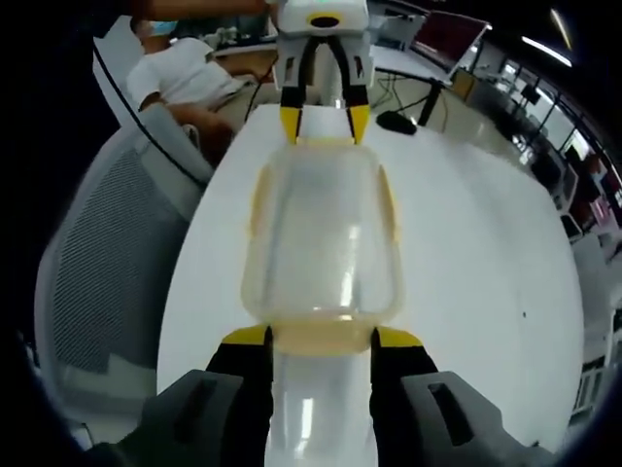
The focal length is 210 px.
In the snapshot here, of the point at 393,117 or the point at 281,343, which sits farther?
the point at 393,117

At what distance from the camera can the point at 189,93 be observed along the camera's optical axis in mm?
528

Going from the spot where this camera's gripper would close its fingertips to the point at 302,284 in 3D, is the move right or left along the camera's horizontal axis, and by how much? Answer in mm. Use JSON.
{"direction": "left", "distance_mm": 26}

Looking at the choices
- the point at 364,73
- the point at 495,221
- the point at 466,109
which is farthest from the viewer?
the point at 466,109

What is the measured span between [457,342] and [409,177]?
28.3 centimetres

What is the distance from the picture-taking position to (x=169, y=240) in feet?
0.839

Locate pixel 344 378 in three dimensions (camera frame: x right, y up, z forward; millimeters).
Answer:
(27, -154, 184)

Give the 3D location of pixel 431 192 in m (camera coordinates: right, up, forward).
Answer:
(0.201, 0.080, 0.324)

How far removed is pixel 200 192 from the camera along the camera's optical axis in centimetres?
29.8

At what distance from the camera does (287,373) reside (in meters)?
0.184

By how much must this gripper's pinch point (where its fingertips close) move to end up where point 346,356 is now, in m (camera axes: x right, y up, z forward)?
(0.018, -0.075, 0.068)

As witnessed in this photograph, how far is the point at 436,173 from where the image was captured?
354mm

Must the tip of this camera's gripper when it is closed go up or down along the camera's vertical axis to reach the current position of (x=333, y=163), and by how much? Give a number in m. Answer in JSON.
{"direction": "up", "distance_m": 0.131}

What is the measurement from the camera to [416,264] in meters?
0.255

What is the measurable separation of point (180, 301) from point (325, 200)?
0.217m

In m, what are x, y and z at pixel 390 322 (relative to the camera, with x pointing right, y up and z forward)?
(0.082, -0.100, 0.216)

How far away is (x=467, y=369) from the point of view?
0.182 metres

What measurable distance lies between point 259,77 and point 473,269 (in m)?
1.131

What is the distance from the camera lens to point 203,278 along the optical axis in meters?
0.227

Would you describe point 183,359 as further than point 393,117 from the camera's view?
No

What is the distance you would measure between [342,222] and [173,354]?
257 mm

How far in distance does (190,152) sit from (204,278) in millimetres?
202

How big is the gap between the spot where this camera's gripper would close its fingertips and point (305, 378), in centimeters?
11.4

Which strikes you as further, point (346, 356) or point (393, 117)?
point (393, 117)

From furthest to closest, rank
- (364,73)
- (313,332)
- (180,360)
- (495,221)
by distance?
1. (495,221)
2. (180,360)
3. (364,73)
4. (313,332)

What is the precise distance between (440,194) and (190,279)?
423 millimetres

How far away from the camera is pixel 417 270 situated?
250 mm
